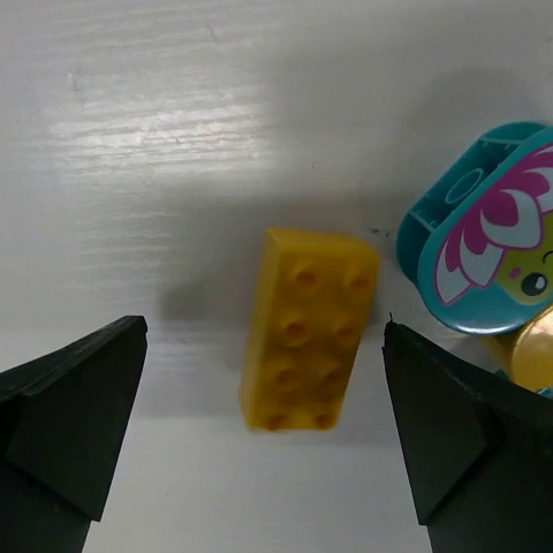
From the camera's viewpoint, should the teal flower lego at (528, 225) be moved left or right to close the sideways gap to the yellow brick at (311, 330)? left
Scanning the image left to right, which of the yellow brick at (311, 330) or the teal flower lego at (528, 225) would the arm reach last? the teal flower lego
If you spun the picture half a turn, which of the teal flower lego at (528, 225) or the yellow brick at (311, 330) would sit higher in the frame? the yellow brick
